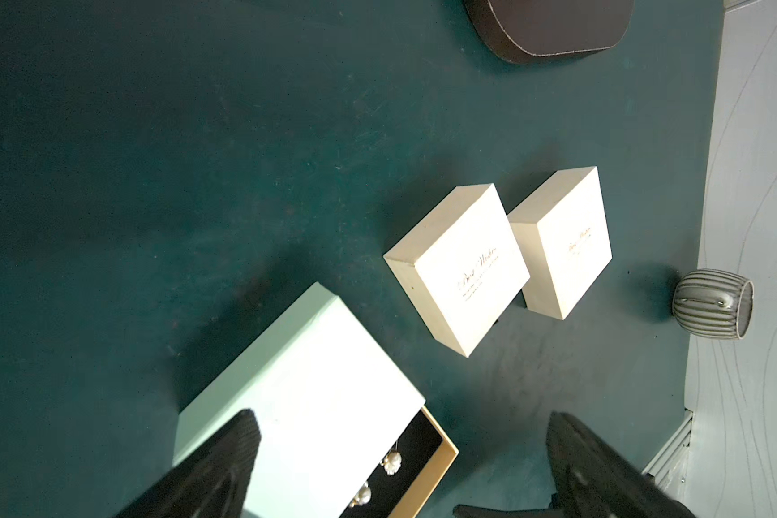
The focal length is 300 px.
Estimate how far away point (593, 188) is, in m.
0.259
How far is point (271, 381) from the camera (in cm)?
13.3
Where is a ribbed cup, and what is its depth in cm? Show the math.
Location: (711, 305)
Opposite edges: (708, 337), (717, 269)
Size in pixels = sqrt((717 - 708)^2 + (337 - 269)^2) = 69 px
Real size ≈ 9.6 cm
Depth = focal length * real size / size in pixels = 300 * 9.6 / 69 = 41.7 cm
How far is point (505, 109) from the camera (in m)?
0.242
